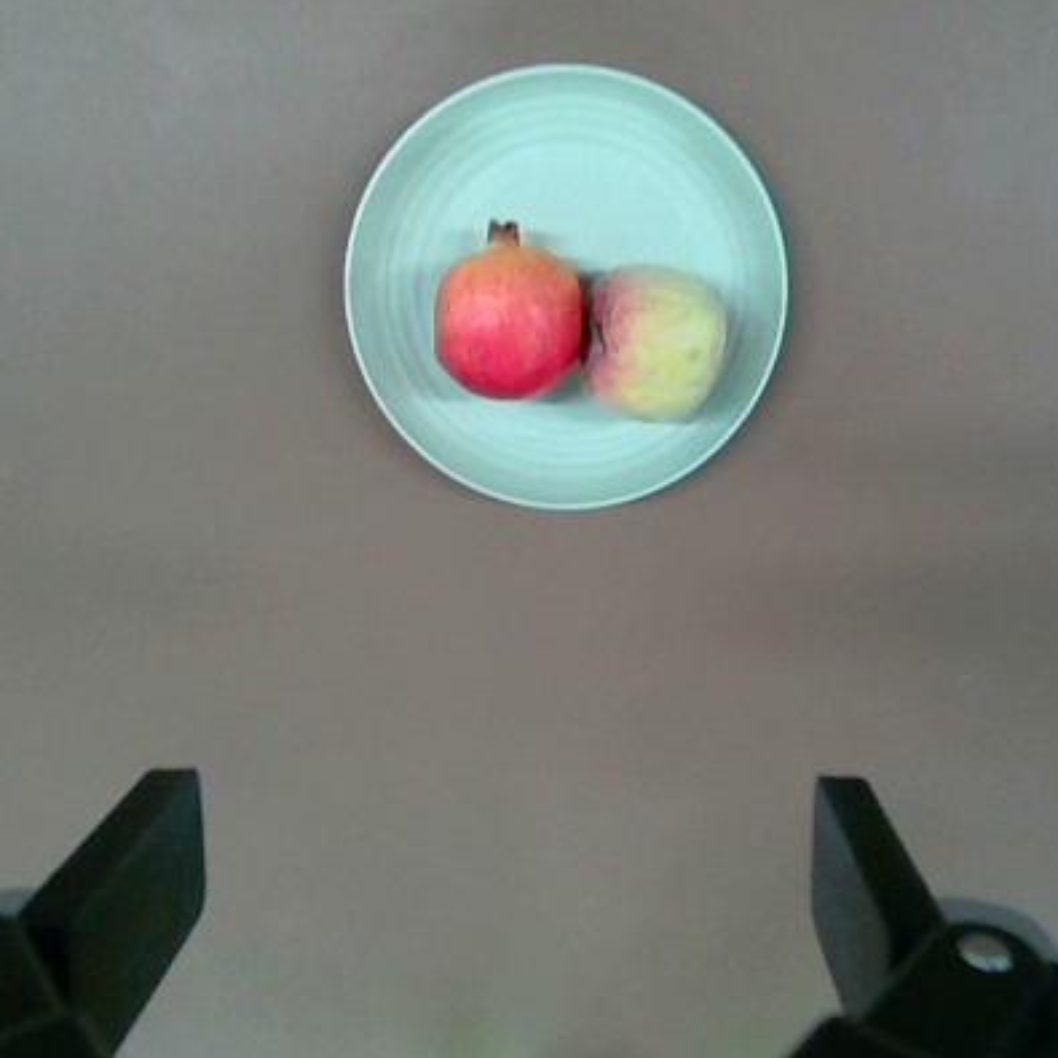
The width across the red fruit works out to 7 centimeters.
Measured across, the plate comes to 23 centimeters.
Measured from the camera, the plate is 53 centimeters away.
